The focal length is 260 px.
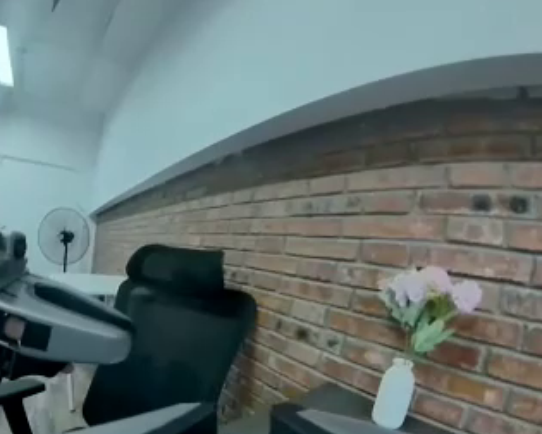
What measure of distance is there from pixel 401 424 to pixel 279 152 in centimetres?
82.6

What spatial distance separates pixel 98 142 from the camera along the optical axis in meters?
3.53

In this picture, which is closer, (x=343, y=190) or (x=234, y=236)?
(x=343, y=190)

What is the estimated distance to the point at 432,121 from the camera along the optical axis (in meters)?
0.55

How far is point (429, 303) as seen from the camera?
15.65 inches

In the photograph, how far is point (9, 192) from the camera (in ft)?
8.54

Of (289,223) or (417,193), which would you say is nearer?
(417,193)

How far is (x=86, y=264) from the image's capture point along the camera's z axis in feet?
10.36

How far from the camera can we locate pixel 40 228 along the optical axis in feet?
8.96

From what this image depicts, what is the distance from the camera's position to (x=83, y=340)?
0.431 ft

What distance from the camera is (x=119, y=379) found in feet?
2.04

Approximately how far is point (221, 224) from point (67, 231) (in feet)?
10.30

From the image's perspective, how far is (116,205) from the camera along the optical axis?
2.52 metres

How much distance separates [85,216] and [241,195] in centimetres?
341.7

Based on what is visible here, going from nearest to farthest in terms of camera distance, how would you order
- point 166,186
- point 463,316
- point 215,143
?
1. point 463,316
2. point 215,143
3. point 166,186

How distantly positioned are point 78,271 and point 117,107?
2.29m

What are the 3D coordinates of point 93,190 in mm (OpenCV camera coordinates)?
(-2461, -470, 3222)

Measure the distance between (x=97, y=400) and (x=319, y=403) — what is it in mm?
688

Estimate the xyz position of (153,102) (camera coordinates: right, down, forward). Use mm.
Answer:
(-782, -819, 1678)

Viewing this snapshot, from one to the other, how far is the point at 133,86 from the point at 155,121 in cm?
132.7

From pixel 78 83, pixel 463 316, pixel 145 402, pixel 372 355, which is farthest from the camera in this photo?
pixel 78 83

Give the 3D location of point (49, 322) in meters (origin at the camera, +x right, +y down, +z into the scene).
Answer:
(-0.139, 0.060, 0.119)

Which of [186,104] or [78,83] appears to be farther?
[78,83]
